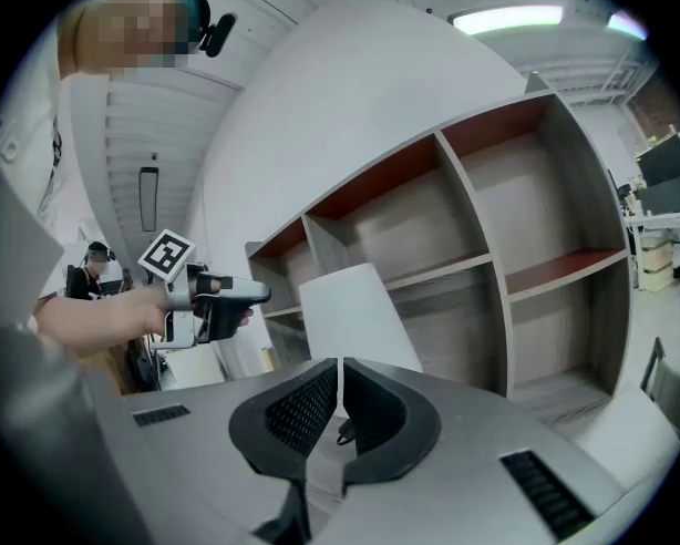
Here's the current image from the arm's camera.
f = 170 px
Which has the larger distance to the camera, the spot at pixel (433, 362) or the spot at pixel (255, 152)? It's the spot at pixel (255, 152).
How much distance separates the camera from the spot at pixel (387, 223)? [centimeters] It's about 39.5 centimetres away.
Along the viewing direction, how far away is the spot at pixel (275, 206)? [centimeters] Approximately 63.7 centimetres.
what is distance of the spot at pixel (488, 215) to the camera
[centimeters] About 26.5 centimetres from the camera.
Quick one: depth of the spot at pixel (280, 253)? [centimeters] About 62.5 centimetres.
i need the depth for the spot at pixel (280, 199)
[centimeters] Estimated at 61.2 centimetres.
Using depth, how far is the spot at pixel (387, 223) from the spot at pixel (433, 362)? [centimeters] Roughly 37.7 centimetres in a straight line.
